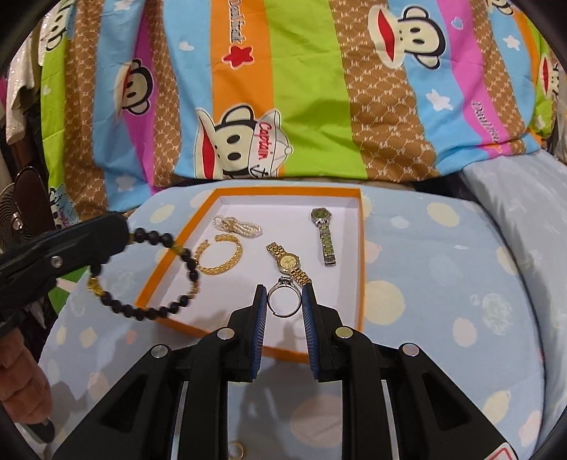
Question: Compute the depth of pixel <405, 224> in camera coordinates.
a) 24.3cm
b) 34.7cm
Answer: a

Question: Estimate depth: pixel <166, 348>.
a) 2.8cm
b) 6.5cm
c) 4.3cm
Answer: b

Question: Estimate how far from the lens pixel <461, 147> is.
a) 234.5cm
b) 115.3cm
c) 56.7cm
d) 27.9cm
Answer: d

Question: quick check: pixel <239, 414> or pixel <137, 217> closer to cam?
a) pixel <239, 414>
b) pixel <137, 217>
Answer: a

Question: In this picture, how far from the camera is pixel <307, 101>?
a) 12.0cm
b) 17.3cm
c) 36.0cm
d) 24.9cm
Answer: c

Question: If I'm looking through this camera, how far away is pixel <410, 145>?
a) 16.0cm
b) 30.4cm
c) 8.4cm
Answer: b

